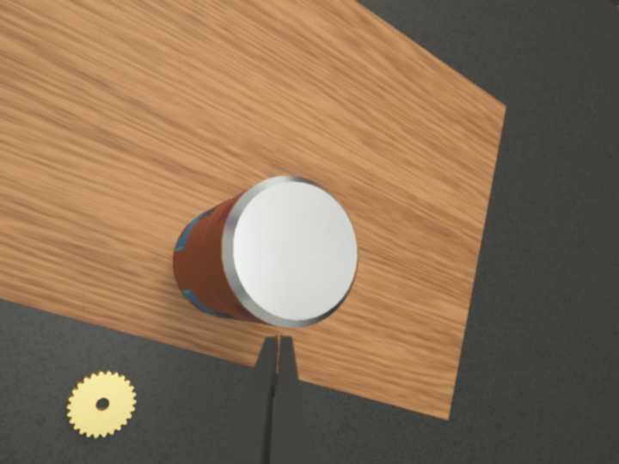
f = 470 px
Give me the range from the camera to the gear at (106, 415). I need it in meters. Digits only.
0.269

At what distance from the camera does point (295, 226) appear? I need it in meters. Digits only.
0.224

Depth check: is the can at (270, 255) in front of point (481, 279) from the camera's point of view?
Yep

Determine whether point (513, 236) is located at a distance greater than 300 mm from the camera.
Yep

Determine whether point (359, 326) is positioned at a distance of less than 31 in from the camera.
Yep

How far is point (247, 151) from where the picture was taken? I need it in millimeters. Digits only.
336

